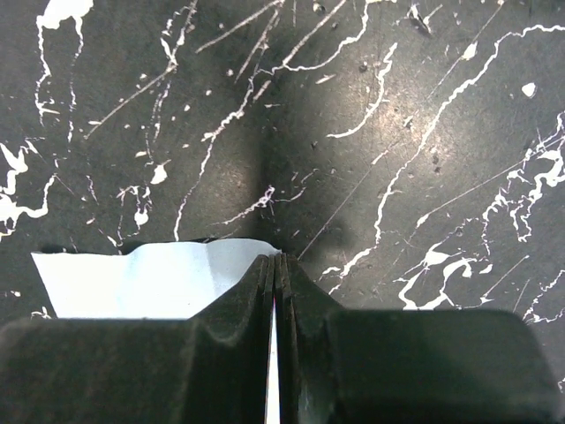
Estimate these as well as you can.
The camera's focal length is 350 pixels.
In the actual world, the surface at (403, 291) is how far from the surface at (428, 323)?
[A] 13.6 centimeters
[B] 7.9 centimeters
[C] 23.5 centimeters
[A] 13.6 centimeters
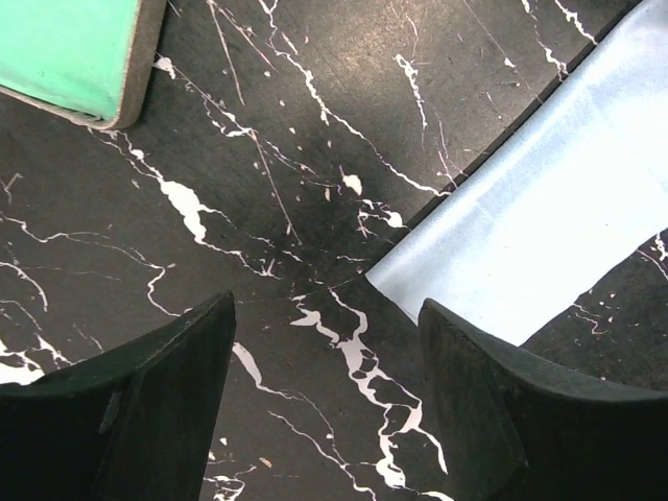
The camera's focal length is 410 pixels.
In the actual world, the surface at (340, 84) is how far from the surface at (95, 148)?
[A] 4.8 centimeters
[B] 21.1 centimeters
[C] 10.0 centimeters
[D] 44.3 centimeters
[C] 10.0 centimeters
